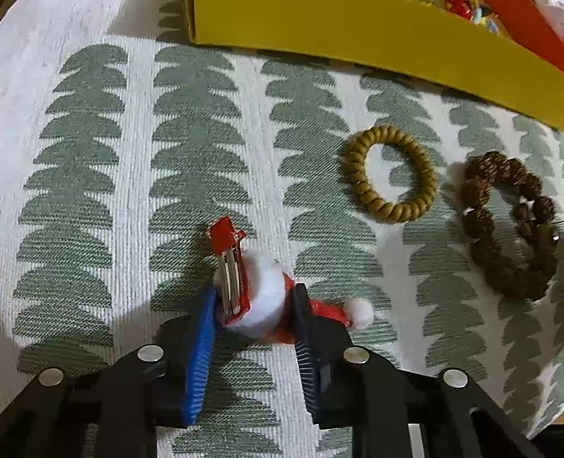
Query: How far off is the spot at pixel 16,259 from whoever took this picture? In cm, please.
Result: 11.3 cm or so.
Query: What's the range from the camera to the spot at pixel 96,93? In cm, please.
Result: Its depth is about 15.1 cm.
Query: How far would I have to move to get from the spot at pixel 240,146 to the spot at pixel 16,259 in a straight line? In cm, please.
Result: About 12.3 cm, straight-line.
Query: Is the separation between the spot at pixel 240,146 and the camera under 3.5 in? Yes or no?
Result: No.
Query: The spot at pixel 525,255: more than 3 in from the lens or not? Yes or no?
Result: Yes.
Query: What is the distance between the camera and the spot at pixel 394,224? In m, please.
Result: The depth is 0.172 m.
